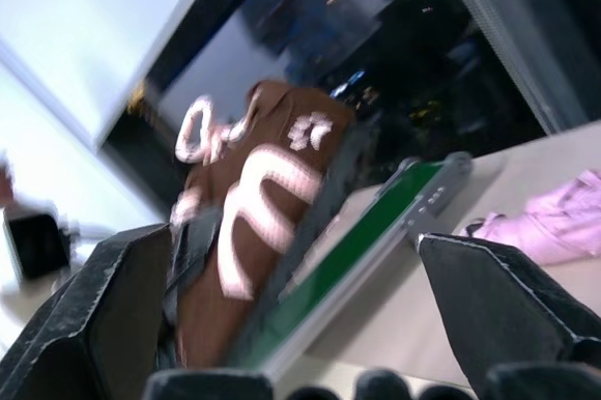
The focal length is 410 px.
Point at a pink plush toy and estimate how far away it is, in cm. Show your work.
Position in the image: (560, 222)
Edges: (529, 199), (557, 263)
Apparent size = sqrt((557 - 529)^2 + (263 - 199)^2) = 70 px
Actual size: about 6.0 cm
Distance from the camera = focal length * actual size / apparent size = 410 * 6.0 / 70 = 35.1 cm
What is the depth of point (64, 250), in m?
0.212
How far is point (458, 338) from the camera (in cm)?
8.8
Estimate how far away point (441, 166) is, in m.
0.522
